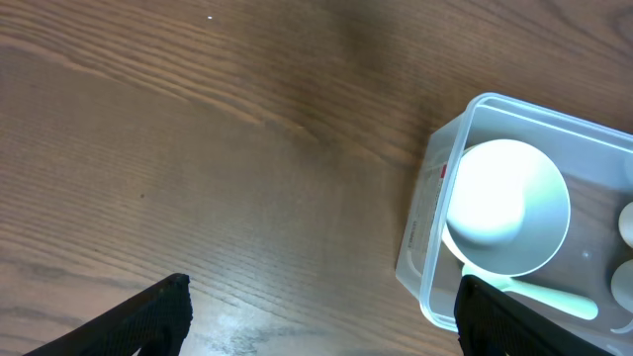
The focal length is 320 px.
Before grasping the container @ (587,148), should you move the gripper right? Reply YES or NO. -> YES
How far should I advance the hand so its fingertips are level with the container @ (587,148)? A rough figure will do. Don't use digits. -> one hundred ninety-nine millimetres
